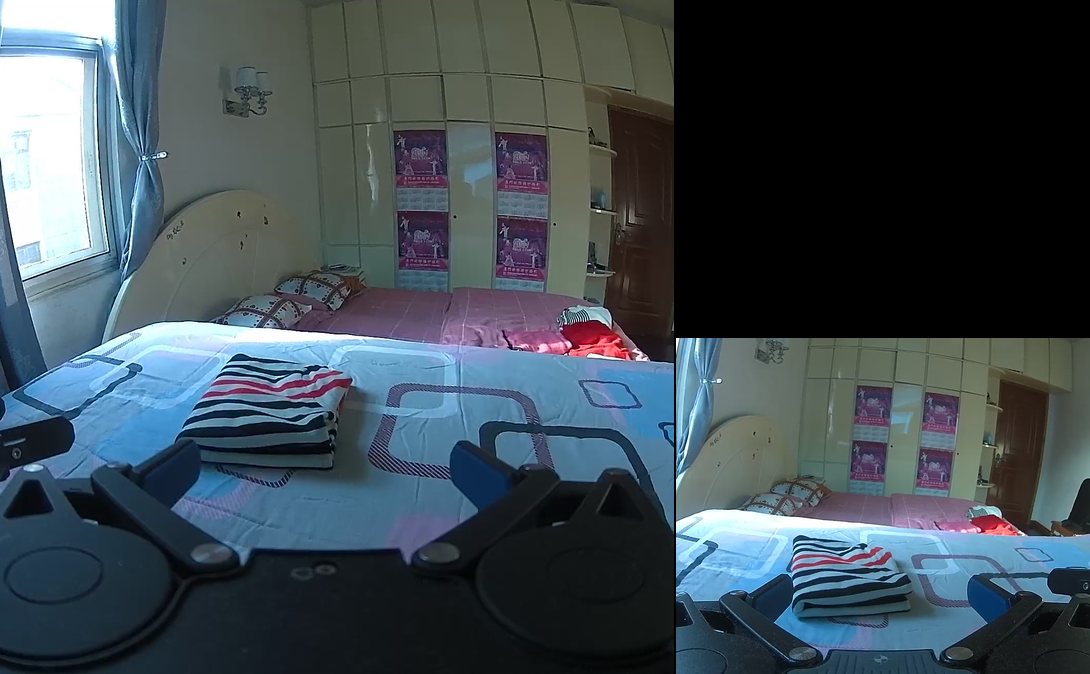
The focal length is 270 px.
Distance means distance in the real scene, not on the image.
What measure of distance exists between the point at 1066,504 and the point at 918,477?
2086 millimetres

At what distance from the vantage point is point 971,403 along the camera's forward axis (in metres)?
2.82

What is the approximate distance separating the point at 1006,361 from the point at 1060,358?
0.94m

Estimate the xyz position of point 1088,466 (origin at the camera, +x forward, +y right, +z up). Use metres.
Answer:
(2.570, 2.528, 0.511)

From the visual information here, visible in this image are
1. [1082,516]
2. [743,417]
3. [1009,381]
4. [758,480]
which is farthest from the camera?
[1009,381]

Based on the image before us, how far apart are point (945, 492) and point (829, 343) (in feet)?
7.28

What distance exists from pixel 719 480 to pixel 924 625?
140.8 cm

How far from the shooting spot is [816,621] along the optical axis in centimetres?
43.9

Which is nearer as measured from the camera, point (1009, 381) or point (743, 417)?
point (743, 417)

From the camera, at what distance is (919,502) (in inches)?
90.46

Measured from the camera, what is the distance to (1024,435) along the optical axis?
3.40 metres

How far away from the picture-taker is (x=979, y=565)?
27.85 inches

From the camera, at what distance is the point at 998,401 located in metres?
3.24

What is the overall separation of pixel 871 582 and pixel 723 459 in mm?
1329

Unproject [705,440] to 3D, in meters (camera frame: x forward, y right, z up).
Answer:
(1.166, -0.938, 0.353)

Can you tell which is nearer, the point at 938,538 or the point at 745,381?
the point at 938,538

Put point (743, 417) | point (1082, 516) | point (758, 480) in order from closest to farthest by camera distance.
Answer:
point (743, 417) → point (758, 480) → point (1082, 516)

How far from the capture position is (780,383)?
2.14 meters

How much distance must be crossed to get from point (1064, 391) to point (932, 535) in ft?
11.35

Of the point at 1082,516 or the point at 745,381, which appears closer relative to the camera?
the point at 745,381

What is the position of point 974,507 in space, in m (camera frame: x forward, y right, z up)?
(2.119, 0.746, -0.007)

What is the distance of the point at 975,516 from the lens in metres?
1.93

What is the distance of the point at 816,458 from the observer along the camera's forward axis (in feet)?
9.79
